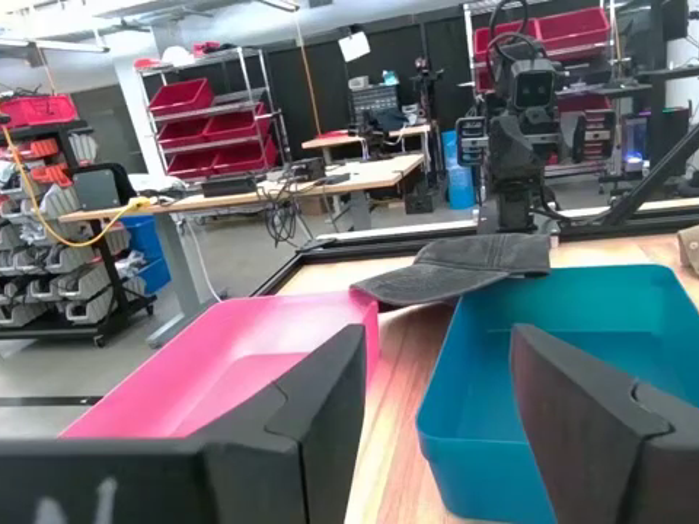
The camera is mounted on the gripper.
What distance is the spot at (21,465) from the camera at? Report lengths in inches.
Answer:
1.5 in
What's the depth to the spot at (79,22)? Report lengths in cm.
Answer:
475.8 cm
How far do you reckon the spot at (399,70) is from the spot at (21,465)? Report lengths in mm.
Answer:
4471 mm
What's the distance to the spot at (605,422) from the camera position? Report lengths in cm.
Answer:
6.3 cm
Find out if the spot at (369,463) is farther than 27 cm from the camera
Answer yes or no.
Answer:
yes
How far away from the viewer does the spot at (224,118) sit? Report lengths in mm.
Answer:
4405 mm
